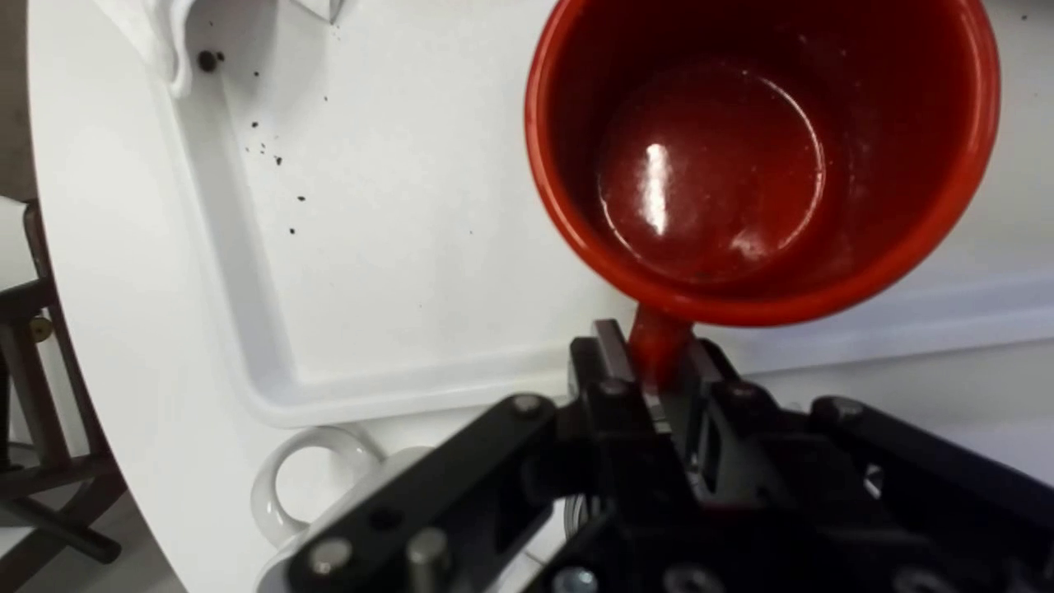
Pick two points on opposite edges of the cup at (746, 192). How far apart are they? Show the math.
Actual size ≈ 8.4 cm
Edge pixels: (539, 192), (972, 192)
Size in the image = 972 - 539 = 433 px
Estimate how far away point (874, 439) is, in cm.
11.2
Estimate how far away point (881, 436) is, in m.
0.113
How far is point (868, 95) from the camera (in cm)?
14.7
